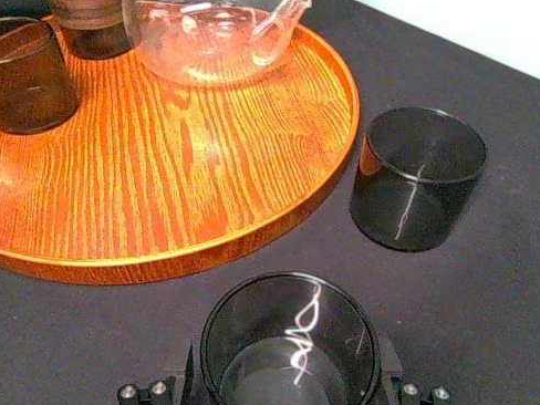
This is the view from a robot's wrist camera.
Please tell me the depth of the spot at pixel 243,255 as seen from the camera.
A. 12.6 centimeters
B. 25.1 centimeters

B

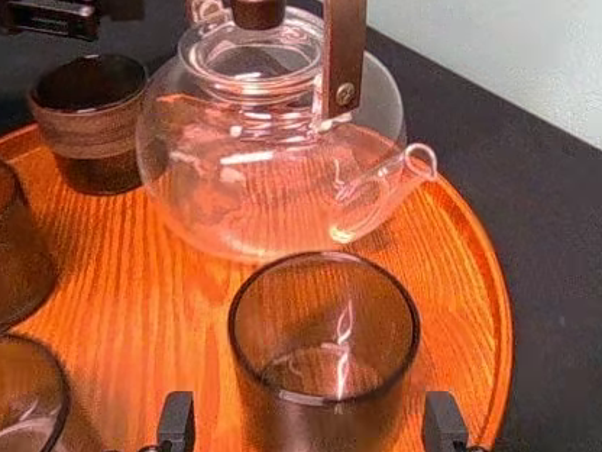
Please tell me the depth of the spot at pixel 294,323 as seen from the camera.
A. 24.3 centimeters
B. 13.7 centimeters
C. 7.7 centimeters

A

